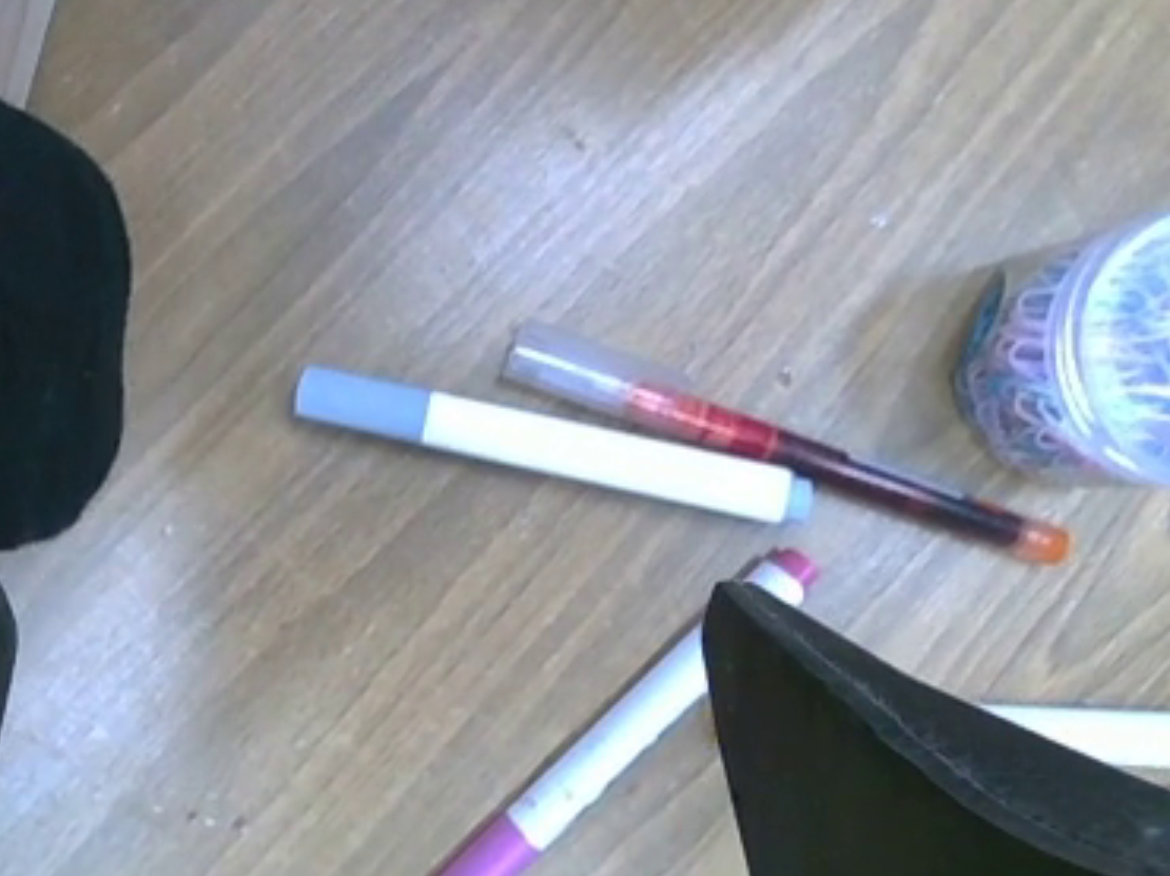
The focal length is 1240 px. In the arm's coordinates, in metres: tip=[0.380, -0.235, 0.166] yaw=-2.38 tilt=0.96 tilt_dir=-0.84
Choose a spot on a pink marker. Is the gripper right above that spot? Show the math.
Pink marker: pixel (668, 690)
Where the gripper would land: (355, 588)
Error right in the picture ≈ 0.072 m
Error up in the picture ≈ -0.023 m
Picture right, in the arm's axes = (cos(yaw), sin(yaw)) = (cos(-2.38), sin(-2.38)) = (-0.724, -0.690)
Picture up, in the arm's axes = (-sin(yaw), cos(yaw)) = (0.690, -0.724)
Move = error right × picture right + error up × picture up = 0.072 × (-0.724, -0.690) + (-0.023) × (0.690, -0.724) = (-0.068, -0.033) m
Target = tip + move = (0.380, -0.235) + (-0.068, -0.033) = (0.312, -0.268) m
Distance to move = √((-0.068)² + (-0.033)²) = 0.076 m
Lined up (within 0.02 m)? 0.076 ≥ 0.02, so no
